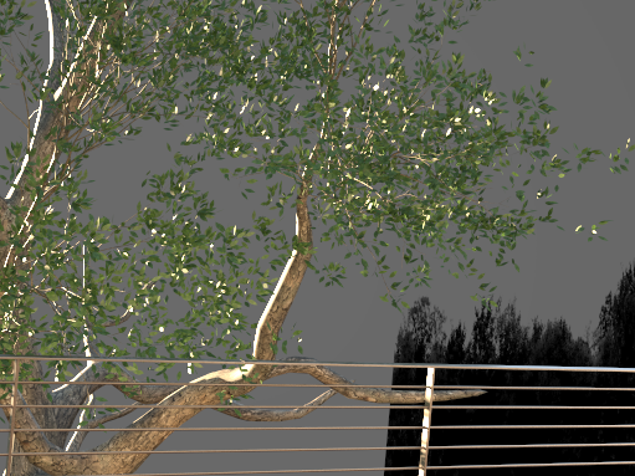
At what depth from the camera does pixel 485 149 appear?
7.73 metres

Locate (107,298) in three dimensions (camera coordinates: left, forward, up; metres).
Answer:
(1.27, 6.67, -0.37)

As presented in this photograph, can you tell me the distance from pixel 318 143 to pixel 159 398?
20.7ft

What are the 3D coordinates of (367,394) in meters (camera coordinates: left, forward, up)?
(-0.54, 11.90, -1.69)

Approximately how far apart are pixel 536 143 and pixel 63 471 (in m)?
6.07

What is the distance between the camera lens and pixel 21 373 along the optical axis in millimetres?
6539

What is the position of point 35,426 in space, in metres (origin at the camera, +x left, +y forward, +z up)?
(2.59, 10.14, -1.73)

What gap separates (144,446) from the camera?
10858 millimetres

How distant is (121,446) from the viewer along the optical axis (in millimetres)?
10852

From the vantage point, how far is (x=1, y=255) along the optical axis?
1172 centimetres

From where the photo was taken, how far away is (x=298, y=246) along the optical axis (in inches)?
317

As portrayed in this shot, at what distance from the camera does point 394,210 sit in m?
7.06

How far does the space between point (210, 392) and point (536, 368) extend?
6457mm

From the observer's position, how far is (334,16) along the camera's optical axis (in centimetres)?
796

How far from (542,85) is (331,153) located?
196 cm

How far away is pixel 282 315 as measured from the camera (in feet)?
31.9
